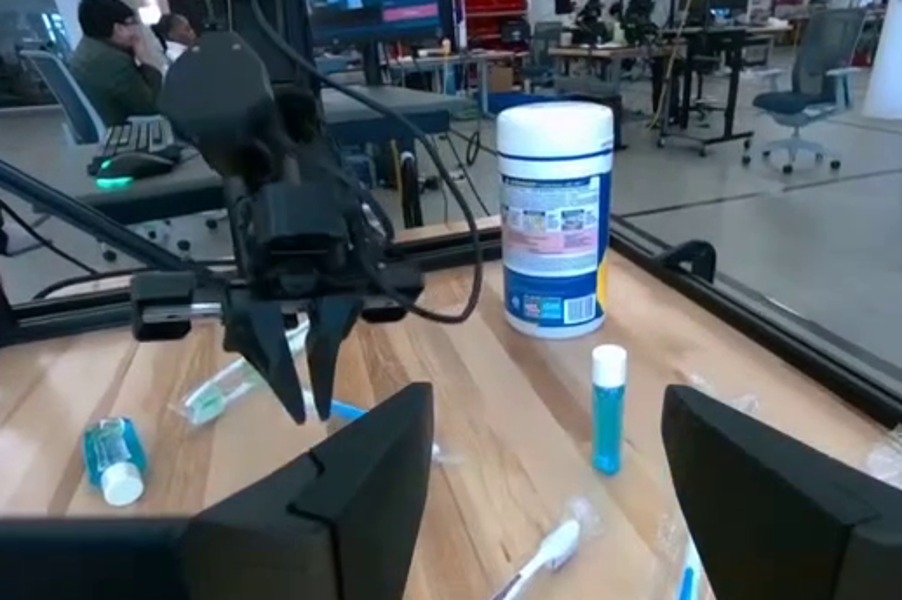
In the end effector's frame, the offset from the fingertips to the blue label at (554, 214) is 42 millimetres right, 43 millimetres down and 409 millimetres forward.
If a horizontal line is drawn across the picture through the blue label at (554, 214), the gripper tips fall below it.
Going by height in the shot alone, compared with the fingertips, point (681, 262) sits higher.
